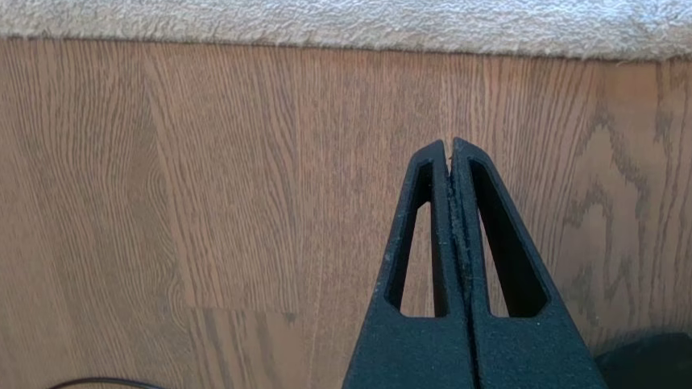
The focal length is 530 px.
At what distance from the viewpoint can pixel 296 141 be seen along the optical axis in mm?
482

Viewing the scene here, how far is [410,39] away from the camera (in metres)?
0.419

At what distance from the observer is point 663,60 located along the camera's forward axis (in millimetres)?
406

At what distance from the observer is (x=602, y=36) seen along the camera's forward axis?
38.8 cm

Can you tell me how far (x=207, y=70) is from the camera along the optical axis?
0.465 metres

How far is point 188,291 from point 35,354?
217 millimetres

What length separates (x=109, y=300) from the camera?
1.947ft

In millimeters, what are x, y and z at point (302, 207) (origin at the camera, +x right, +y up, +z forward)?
(-40, -13, 510)

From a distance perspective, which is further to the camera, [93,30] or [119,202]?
[119,202]

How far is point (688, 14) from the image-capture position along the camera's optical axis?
367 mm

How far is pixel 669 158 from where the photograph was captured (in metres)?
0.440

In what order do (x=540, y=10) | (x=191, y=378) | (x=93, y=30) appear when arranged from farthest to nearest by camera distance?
(x=191, y=378) > (x=93, y=30) > (x=540, y=10)

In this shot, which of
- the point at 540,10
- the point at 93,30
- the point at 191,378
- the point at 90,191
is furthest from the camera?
the point at 191,378

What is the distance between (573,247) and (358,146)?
231 millimetres

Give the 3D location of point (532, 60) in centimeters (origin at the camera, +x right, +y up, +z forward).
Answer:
(15.5, 11.1, 42.1)

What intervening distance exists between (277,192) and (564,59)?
284 millimetres

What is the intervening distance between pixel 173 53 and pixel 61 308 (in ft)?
1.075

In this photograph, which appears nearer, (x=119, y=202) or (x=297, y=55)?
(x=297, y=55)

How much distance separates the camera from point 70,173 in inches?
20.83

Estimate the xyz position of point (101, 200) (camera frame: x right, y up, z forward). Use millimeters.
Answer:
(-237, -6, 539)

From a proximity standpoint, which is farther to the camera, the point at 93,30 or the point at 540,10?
the point at 93,30

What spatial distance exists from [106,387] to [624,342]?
1.947ft

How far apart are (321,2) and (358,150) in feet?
0.432
